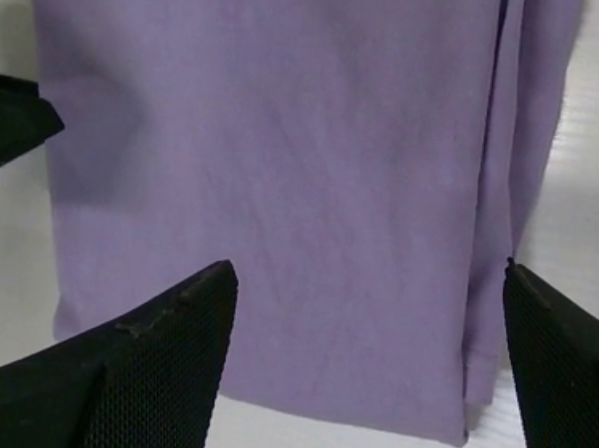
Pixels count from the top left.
(1) Depth check: is point (471, 221) in front of point (124, 53) from the camera's point of view? Reply YES or NO.
Solution: YES.
(2) Estimate the distance between the camera and point (273, 365).
Solution: Approx. 0.270m.
(3) Let me know the depth of point (505, 432).
Solution: Approx. 0.246m.
(4) the depth at point (284, 175)?
Solution: Approx. 0.243m.
(5) Report the depth value at point (136, 74).
Solution: Approx. 0.269m.
